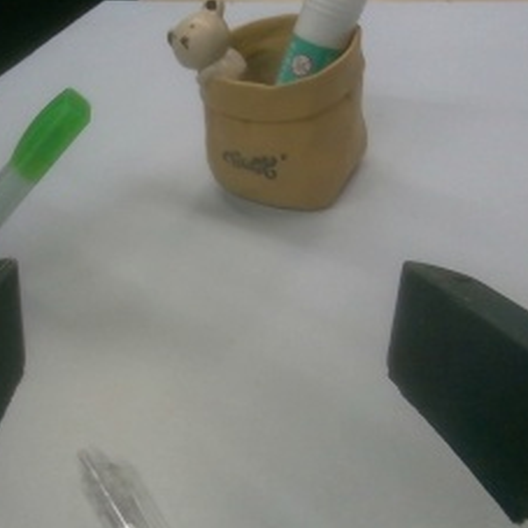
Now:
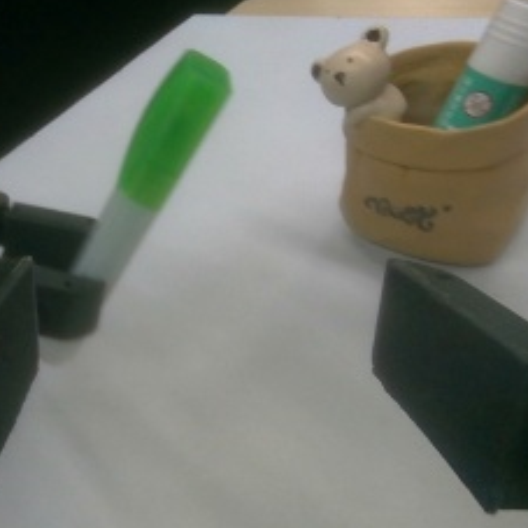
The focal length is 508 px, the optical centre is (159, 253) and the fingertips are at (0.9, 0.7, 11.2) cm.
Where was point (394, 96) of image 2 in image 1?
[234, 59]
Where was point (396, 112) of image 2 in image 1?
[236, 73]
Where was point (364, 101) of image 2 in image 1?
[209, 62]
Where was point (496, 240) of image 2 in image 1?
[329, 186]
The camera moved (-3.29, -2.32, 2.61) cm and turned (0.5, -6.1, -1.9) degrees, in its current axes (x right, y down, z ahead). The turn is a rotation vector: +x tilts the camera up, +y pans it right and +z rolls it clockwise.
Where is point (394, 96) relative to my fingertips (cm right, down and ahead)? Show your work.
In image 1: (234, 59)
Lens distortion: small
Corrected for the turn = (234, 59) rotated by (-0.5, 6.1, 1.9) degrees = (297, 63)
Parallax in x = 297 − 394 = -97 px
Pixels from centre = 297 − 159 = 138 px
Depth = (focal length × move right − pixels from centre × move ahead) ÷ parallax = (508 × (-3.29) − 138 × 2.61) ÷ (-97) = (-1671.32 − 360.18) ÷ (-97) = -2031.5 ÷ (-97) = 20.9 cm
Right of the camera = (x − centre x) × depth ÷ focal length = (394 − 159) × 20.9 ÷ 508 = 9.7 cm
Down from the camera = (y − centre y) × depth ÷ focal length = (96 − 253) × 20.9 ÷ 508 = -6.5 cm
Offset = (right, down, depth) − fingertips = (9.7, -6.5, 20.9) − (0.9, 0.7, 11.2) = (8.8, -7.2, 9.7) cm
Would the fingertips close on that exact spot? no
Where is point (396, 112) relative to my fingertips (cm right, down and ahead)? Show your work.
In image 1: (236, 73)
Lens distortion: small
Corrected for the turn = (236, 73) rotated by (-0.5, 6.1, 1.9) degrees = (298, 78)
Parallax in x = 298 − 396 = -98 px
Pixels from centre = 298 − 159 = 139 px
Depth = (focal length × move right − pixels from centre × move ahead) ÷ parallax = (508 × (-3.29) − 139 × 2.61) ÷ (-98) = (-1671.32 − 362.79) ÷ (-98) = -2034.11 ÷ (-98) = 20.8 cm
Right of the camera = (x − centre x) × depth ÷ focal length = (396 − 159) × 20.8 ÷ 508 = 9.7 cm
Down from the camera = (y − centre y) × depth ÷ focal length = (112 − 253) × 20.8 ÷ 508 = -5.8 cm
Offset = (right, down, depth) − fingertips = (9.7, -5.8, 20.8) − (0.9, 0.7, 11.2) = (8.8, -6.5, 9.6) cm
Would the fingertips close on that exact spot? no
